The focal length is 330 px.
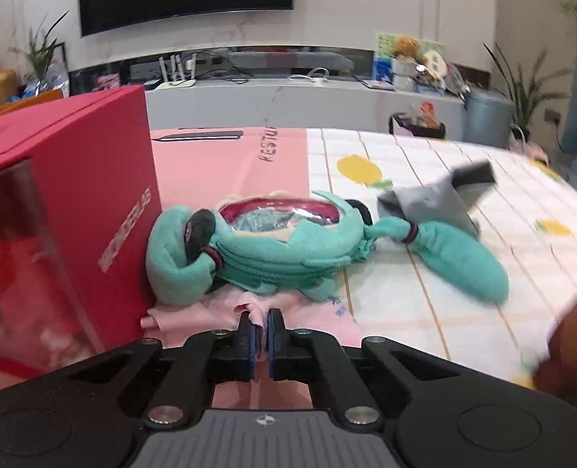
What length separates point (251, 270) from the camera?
0.176 m

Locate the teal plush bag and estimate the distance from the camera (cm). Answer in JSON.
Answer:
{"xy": [277, 248], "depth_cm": 17.2}

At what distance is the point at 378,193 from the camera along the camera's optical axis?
0.296 metres

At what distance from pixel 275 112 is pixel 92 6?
1206 millimetres

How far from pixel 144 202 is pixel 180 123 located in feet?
4.994

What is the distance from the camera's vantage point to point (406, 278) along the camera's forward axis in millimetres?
200

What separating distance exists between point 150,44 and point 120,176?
5.998ft

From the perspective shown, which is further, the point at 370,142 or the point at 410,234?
the point at 370,142

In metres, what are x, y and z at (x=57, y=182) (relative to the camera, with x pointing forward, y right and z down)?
(0.087, -0.073, -0.017)

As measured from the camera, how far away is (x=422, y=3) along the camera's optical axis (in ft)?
4.409

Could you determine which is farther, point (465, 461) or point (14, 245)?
point (14, 245)

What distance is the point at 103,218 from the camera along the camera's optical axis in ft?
0.389

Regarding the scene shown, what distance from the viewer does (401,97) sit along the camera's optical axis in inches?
55.83

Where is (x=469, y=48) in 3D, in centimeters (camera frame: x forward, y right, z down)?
(145.3, 102.7, -102.8)

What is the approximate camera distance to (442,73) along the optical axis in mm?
1464

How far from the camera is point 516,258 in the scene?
22.2 cm

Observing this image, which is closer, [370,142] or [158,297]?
[158,297]

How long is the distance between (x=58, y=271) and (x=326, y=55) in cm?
176.8
